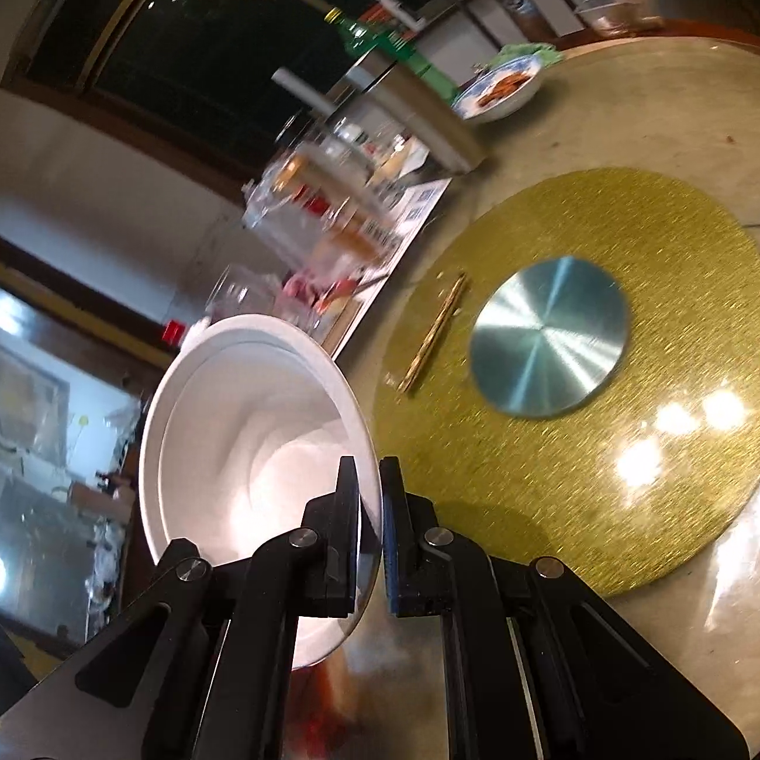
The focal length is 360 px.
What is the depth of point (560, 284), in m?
0.204
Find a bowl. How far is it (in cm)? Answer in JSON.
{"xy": [252, 432], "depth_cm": 18.8}
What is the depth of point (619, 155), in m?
0.215
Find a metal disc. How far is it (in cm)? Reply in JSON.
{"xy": [551, 336], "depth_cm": 19.8}
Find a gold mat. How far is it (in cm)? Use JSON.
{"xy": [662, 361], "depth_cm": 14.0}
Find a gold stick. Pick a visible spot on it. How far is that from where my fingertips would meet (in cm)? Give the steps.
Where the fingertips would meet: pixel (367, 481), depth ≈ 12.9 cm
Gold stick: pixel (434, 333), depth ≈ 28.6 cm
Ahead = object depth - fingertip depth = 28.6 - 12.9 = 15.7 cm
Right of the fingertips ≈ 5.5 cm
Down from the fingertips ≈ -7.6 cm
Distance = sqrt(ahead^2 + right^2 + down^2) = sqrt(15.7^2 + 5.5^2 + (-7.6)^2) = 18.3 cm
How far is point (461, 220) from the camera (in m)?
0.365
